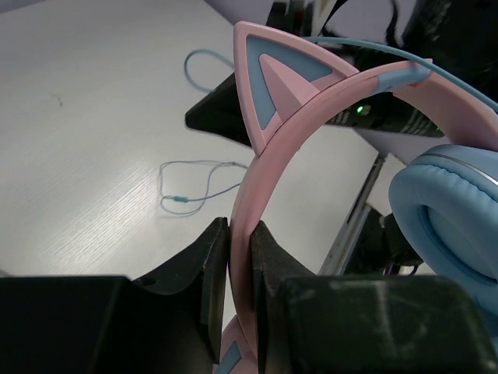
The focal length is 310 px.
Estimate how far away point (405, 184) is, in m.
0.142
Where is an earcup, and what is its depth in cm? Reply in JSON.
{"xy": [443, 196], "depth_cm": 12.5}
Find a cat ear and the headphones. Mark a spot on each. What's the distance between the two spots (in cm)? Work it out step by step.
Cat ear: at (282, 70), depth ~ 12.1 cm
Headphones: at (294, 85), depth ~ 12.2 cm
Gap in the image plane ~ 0.7 cm
Depth gap = 12.2 - 12.1 = 0.1 cm
Total distance = sqrt(gap in the image plane**2 + depth gap**2) = sqrt(0.7**2 + 0.1**2) = 0.7 cm
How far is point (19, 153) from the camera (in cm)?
42.2
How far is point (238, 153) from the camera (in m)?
0.576
